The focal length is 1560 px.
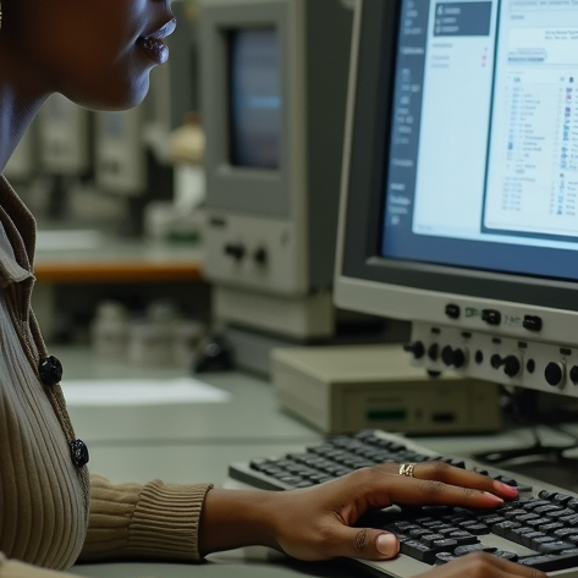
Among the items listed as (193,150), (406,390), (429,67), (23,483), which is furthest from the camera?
(193,150)

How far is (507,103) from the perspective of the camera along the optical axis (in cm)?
135

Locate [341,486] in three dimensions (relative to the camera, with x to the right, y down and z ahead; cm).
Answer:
(4, 15, 120)

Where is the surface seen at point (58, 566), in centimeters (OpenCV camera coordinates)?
(-15, 18, 105)

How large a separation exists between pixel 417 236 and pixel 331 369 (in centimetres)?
34

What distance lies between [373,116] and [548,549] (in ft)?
1.81

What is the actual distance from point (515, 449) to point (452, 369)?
0.16 metres

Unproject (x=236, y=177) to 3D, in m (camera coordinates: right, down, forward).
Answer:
(-0.07, -0.16, 2.23)

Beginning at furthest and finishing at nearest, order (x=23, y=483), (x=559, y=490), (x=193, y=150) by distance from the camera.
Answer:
(x=193, y=150)
(x=559, y=490)
(x=23, y=483)

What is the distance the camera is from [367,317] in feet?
7.11

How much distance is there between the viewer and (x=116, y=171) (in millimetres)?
4048

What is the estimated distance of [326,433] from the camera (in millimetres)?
1769

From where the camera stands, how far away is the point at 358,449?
141 cm

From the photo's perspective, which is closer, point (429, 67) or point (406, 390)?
point (429, 67)

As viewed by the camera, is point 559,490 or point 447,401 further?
point 447,401

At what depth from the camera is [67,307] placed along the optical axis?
115 inches

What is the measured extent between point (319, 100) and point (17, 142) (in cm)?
101

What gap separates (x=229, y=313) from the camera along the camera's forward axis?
2285mm

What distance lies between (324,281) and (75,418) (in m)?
0.40

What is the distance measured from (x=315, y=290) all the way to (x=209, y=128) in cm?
36

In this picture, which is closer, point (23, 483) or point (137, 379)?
point (23, 483)

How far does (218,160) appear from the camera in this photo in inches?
91.0

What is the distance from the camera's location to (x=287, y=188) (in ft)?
6.89
